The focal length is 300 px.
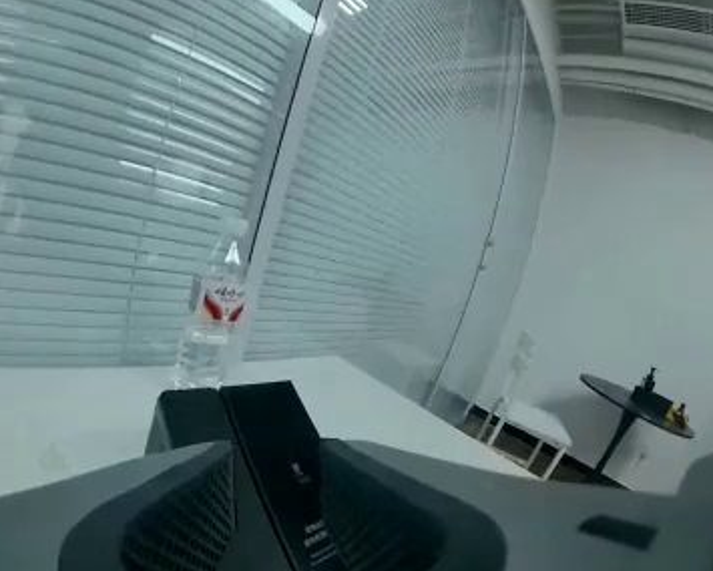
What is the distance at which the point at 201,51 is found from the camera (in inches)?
12.14

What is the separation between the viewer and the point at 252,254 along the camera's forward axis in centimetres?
41.9

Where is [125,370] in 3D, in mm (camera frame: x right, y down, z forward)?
(-292, 113, 307)

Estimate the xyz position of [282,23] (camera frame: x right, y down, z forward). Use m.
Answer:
(-0.091, -0.413, 0.382)

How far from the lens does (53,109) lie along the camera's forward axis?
0.196 metres

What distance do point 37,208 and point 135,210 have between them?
12.0 cm

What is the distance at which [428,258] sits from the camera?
35.85 inches

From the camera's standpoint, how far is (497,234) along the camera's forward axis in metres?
1.367

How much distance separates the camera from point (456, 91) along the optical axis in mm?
814

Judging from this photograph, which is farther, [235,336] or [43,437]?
[235,336]

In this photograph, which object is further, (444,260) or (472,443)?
(444,260)

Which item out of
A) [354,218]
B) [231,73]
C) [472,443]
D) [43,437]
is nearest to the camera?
[43,437]

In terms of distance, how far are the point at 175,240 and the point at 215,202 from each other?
0.081 meters

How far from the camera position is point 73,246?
25.4 centimetres

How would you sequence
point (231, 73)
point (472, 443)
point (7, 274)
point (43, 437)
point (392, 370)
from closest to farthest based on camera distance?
point (43, 437) < point (7, 274) < point (231, 73) < point (472, 443) < point (392, 370)

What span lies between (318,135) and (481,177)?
0.789m

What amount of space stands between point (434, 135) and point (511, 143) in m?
0.722

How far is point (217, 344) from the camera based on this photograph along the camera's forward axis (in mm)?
315

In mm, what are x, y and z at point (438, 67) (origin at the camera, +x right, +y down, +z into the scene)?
(239, -560, 716)

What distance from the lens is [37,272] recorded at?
22.5 centimetres

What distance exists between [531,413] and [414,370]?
100.0 cm

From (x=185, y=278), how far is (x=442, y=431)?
47.2 centimetres

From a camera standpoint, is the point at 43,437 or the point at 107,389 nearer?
the point at 43,437
